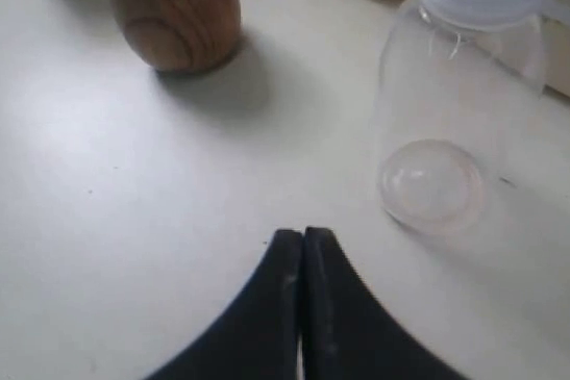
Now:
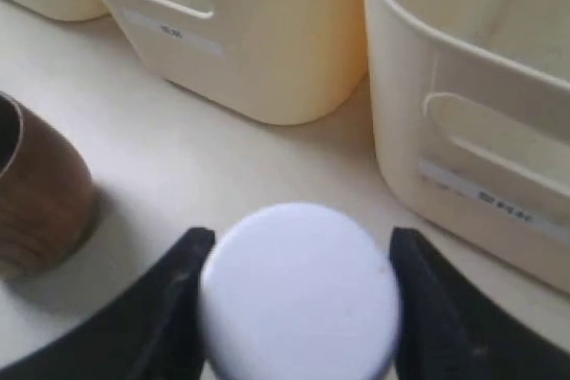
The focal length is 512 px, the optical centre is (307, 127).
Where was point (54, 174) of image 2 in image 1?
out of view
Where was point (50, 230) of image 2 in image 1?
[217, 30]
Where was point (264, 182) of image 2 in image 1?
[375, 37]
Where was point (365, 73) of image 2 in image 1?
out of view
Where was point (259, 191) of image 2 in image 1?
[371, 42]
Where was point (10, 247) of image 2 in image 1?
[190, 32]
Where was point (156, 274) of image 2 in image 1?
on the gripper
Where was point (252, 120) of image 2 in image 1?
out of view
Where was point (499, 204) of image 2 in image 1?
out of view
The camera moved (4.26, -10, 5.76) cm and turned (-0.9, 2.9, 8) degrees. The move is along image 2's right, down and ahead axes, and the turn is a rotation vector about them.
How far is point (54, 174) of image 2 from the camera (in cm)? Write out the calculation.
Same point in image 1: out of view, so can't triangulate
Estimated depth: about 23.6 cm
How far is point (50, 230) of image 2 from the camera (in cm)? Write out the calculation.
Same point in image 1: (217, 30)
Lens distortion: small
With the camera's turn undone = (217, 30) rotated by (0.9, -2.9, -8) degrees = (176, 36)
Parallax in y = 36 - 230 = -194 px
Pixels from centre = 36 - 127 = -91 px
Depth = (focal length * move down - pixels from centre * move ahead) / parallax = (512 * (-10) - (-91) * 5.76) / (-194) = (-5120 - (-524.16)) / (-194) = -4595.84 / (-194) = 23.7 cm
